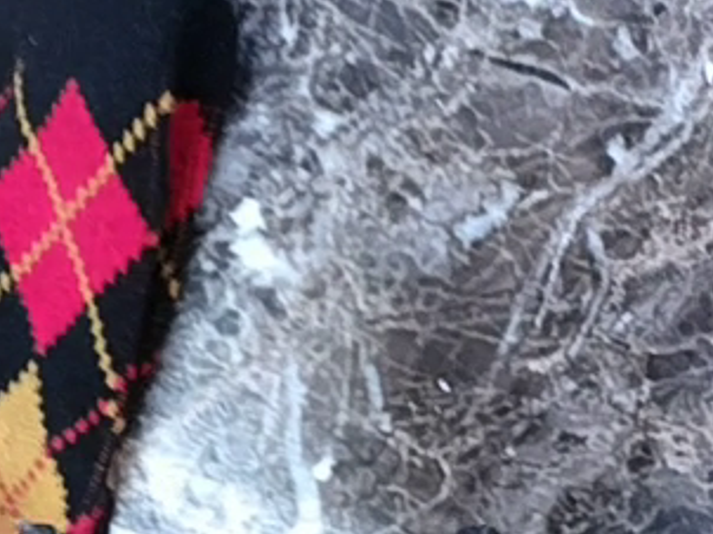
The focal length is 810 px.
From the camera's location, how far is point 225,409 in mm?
166

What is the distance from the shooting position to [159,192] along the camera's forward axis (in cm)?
14.6

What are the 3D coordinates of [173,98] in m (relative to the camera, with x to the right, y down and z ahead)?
(-0.034, -0.032, 0.146)

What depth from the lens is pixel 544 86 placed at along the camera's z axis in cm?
16.1

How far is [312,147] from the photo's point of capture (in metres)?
0.165

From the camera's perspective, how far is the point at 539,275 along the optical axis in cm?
16.2

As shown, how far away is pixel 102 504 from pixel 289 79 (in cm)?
9.9

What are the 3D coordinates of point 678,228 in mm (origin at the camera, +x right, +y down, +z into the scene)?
(67, -8, 159)

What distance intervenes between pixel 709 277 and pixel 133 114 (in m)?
0.119

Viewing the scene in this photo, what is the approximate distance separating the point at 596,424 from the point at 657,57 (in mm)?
77

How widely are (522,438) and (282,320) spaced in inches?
2.18

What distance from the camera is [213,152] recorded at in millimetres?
164

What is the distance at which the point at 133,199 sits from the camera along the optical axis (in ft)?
0.476

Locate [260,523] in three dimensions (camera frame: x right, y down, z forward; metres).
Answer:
(-0.020, 0.055, 0.166)

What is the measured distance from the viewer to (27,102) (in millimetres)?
149

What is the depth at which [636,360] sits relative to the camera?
6.31 inches

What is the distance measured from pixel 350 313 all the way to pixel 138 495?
6.1 cm

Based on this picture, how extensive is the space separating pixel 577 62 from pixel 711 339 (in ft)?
0.208
